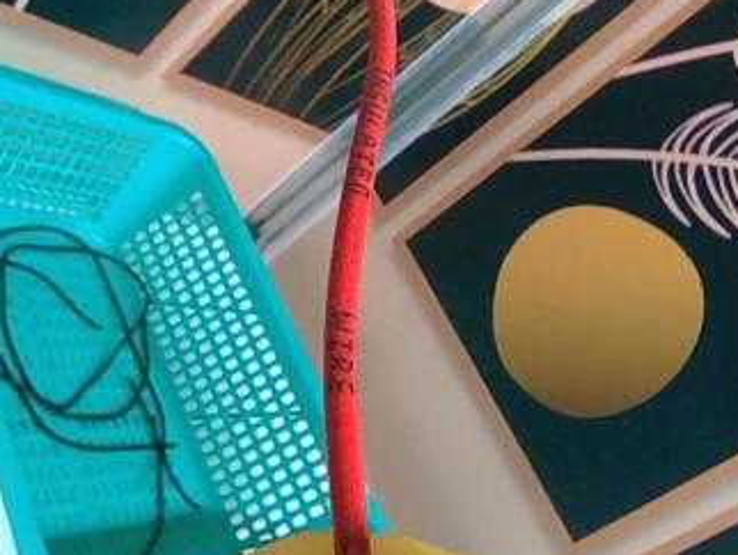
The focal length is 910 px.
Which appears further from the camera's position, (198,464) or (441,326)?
(441,326)

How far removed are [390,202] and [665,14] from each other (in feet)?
0.974

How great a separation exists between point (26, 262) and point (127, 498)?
0.177m

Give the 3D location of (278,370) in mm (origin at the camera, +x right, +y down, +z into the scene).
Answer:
(-61, 62, 613)

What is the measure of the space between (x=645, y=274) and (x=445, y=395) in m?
0.207

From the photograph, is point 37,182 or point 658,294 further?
point 658,294

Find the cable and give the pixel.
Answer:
(363, 154)

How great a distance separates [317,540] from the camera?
8.9 centimetres

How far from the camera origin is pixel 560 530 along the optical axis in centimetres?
76.4

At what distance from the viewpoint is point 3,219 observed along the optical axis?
0.614m

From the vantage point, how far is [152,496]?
0.575m

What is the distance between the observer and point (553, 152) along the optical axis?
80.0 cm

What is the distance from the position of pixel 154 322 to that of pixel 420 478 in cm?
30.8

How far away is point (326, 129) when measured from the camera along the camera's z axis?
0.870m

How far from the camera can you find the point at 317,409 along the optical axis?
1.957ft

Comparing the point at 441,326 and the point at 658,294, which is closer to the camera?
the point at 658,294

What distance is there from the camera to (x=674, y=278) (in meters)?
0.736

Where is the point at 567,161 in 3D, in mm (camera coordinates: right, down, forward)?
(171, -101, 793)
